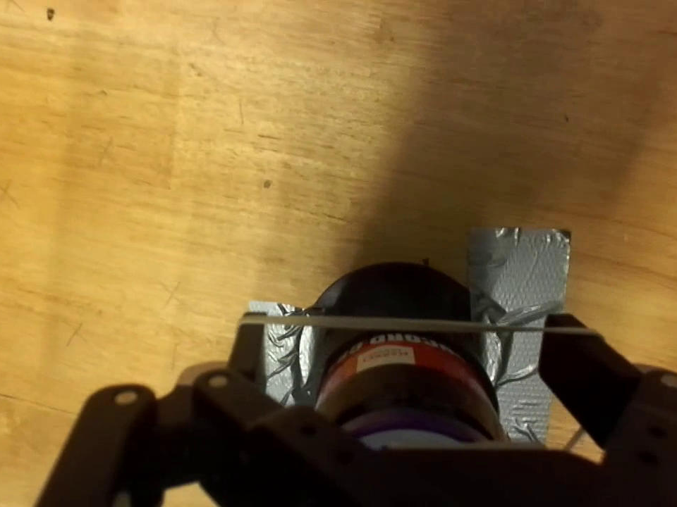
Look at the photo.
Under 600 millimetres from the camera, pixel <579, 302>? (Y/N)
Y.
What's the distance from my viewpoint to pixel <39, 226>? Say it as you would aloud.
Two hundred eighty-eight millimetres.
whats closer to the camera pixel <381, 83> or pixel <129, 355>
Pixel <381, 83>.
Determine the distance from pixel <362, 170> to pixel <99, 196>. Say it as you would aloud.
One hundred forty-six millimetres.
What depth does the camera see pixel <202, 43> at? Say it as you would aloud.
Two hundred sixty millimetres.
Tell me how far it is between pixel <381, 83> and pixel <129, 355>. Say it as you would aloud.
Two hundred nine millimetres.
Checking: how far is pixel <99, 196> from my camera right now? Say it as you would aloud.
Two hundred eighty-two millimetres.
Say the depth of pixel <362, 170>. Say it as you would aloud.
Two hundred sixty-seven millimetres.
